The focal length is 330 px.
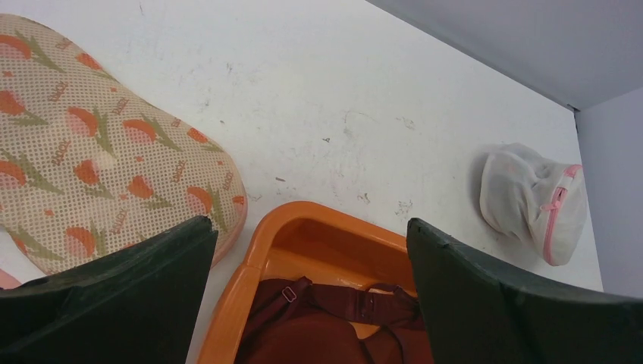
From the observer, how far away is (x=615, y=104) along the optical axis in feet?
2.533

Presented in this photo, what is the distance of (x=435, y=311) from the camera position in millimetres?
111

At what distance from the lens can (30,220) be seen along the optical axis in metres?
0.255

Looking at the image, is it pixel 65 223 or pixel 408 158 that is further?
pixel 408 158

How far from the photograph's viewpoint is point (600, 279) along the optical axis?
666 mm

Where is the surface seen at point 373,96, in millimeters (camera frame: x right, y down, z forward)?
(84, -140, 511)

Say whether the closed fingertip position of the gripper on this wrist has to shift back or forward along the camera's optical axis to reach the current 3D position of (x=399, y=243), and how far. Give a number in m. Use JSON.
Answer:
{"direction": "forward", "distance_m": 0.179}

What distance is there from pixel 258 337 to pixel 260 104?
0.897ft

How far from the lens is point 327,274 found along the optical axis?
1.312 feet

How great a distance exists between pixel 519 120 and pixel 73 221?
76.6cm

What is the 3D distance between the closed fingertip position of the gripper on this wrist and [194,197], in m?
0.193

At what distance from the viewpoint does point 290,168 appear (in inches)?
16.44

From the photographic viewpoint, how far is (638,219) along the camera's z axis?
67.9cm

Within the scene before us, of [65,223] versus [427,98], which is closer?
[65,223]

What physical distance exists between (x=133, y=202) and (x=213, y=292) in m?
0.122

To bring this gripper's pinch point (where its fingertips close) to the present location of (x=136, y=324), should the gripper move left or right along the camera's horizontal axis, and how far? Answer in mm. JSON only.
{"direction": "left", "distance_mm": 44}

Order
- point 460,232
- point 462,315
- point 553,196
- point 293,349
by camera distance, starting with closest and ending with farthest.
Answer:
point 462,315, point 293,349, point 553,196, point 460,232

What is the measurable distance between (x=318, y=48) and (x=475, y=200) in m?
0.358

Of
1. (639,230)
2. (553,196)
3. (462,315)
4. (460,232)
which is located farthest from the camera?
(639,230)

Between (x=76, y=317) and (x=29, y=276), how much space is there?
29.2 centimetres

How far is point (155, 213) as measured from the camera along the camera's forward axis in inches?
11.50

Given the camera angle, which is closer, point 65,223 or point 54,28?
point 65,223

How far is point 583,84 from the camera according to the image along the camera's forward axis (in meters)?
0.738

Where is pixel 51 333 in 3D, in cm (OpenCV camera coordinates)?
(-5.0, 2.7, 6.1)

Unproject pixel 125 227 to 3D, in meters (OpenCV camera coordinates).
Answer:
(-0.168, 0.035, 0.282)

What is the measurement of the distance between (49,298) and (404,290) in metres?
0.418

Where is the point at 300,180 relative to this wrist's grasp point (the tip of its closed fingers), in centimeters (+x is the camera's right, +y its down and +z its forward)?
(-1.9, -2.4, 26.9)
